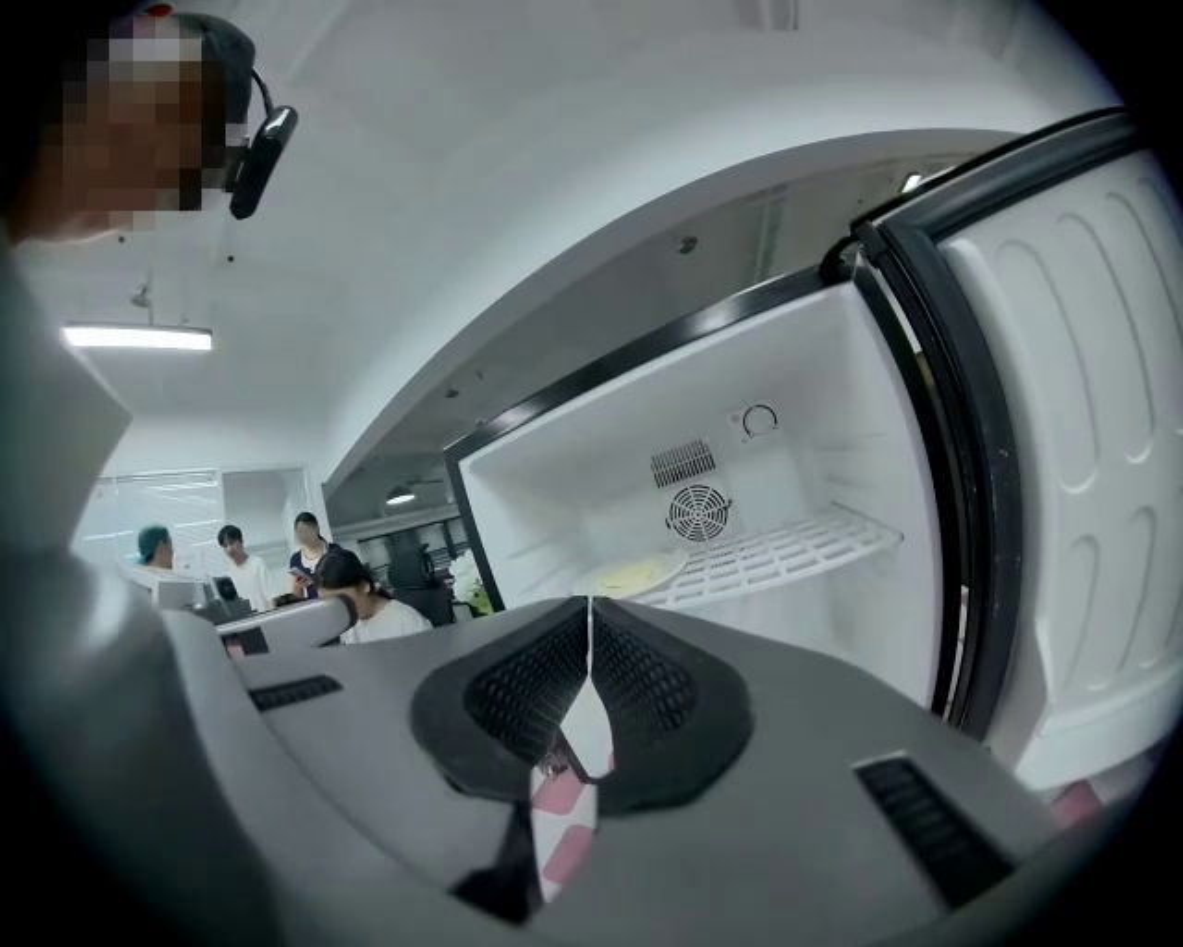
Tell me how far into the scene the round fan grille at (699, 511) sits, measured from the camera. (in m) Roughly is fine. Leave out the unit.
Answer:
0.37
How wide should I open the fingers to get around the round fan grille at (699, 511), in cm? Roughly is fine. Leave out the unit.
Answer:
8
